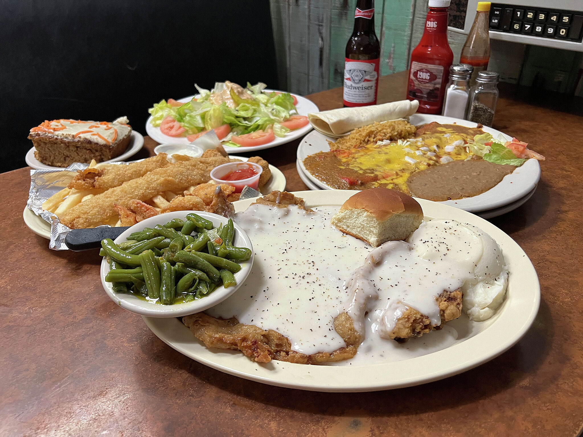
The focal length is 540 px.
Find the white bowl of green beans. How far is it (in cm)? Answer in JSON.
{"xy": [176, 263], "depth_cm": 42.4}
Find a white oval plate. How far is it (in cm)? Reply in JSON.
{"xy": [394, 370], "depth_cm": 37.6}
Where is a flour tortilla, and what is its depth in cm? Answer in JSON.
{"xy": [359, 116], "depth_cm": 75.4}
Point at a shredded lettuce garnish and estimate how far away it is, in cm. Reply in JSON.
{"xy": [234, 117], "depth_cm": 81.5}
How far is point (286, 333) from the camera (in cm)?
40.8
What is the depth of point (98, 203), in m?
0.558
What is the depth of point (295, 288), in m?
0.438
